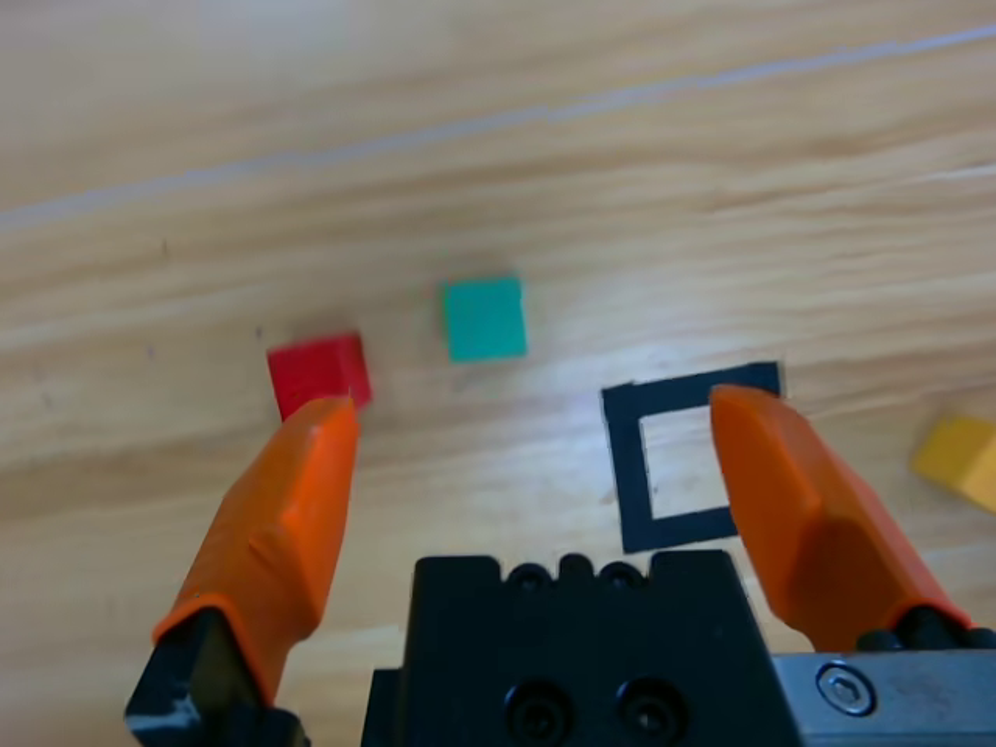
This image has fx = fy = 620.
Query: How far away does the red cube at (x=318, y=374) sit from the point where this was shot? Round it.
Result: About 31cm from the camera.
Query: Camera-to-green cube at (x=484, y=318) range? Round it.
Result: The depth is 31cm.
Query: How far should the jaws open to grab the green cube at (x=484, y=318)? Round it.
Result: It measures about 4cm.
